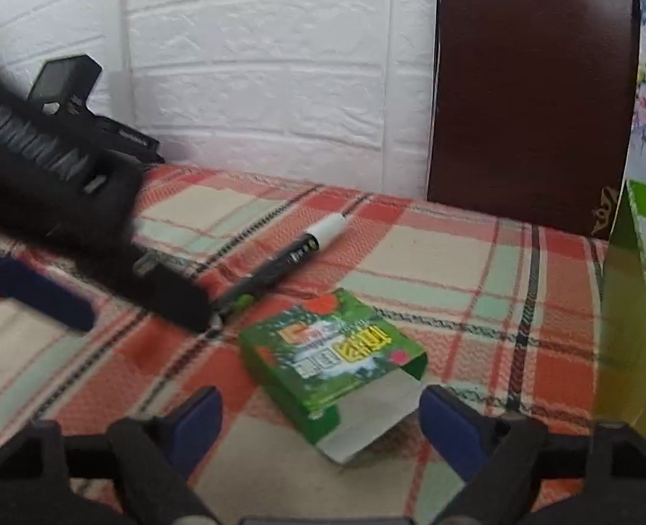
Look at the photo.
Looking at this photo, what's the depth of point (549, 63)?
11.6in
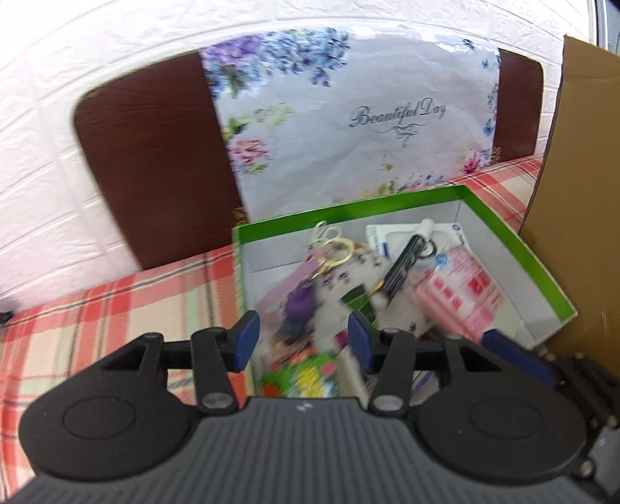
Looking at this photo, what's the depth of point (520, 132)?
17.7in
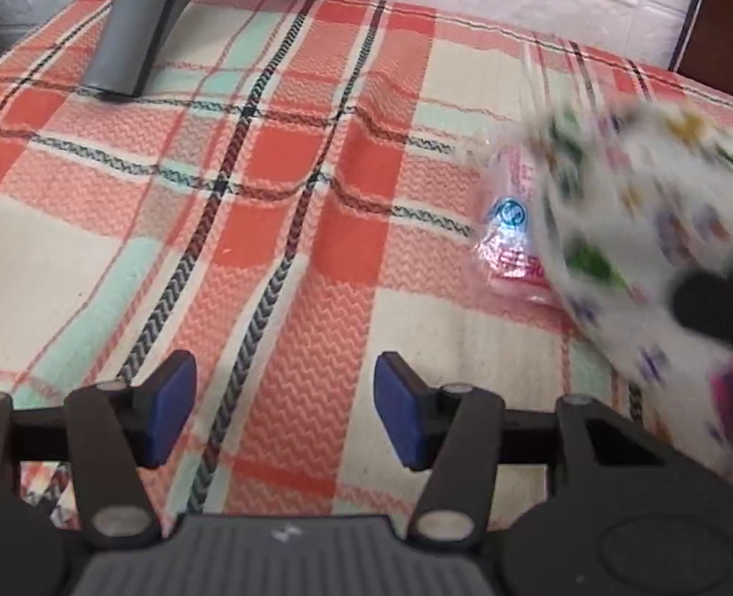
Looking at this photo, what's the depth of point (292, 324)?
7.5in
